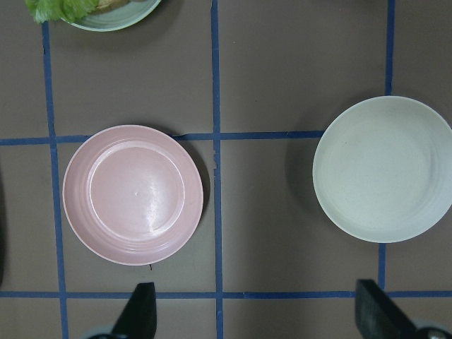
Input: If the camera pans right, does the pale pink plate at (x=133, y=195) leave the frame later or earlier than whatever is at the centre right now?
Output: Earlier.
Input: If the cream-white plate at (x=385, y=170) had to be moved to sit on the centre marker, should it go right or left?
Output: Left.
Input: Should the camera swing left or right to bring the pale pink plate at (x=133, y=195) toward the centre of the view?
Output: Left.
